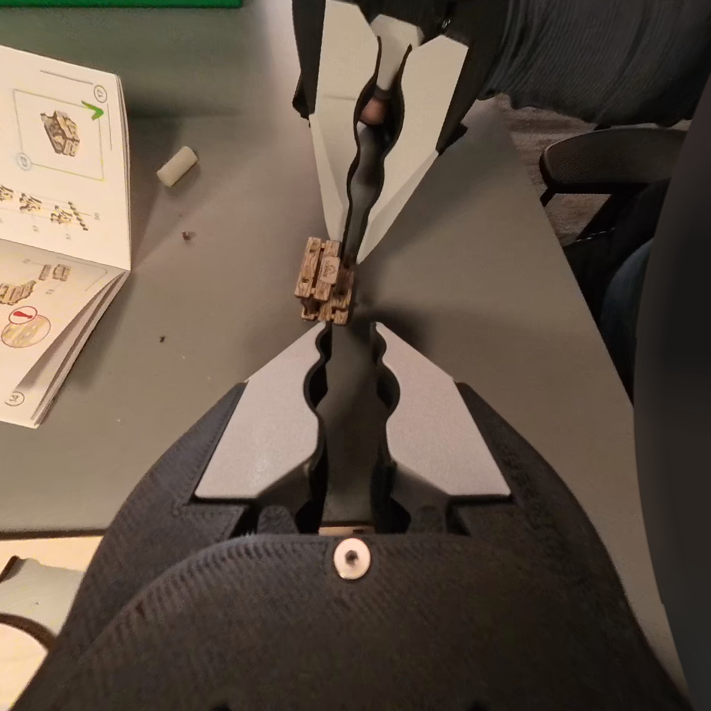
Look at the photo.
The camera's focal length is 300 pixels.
measured depth of the grey table at (184, 404): 14.7 centimeters.
3D dist point (107, 159) to point (226, 433): 16.2 centimeters.
point (532, 231) distance from the open instruction booklet at (57, 238): 28.7 centimeters.
the small wooden crate-like assembly at (321, 275) to the chair at (615, 161) dist: 42.6 centimeters.
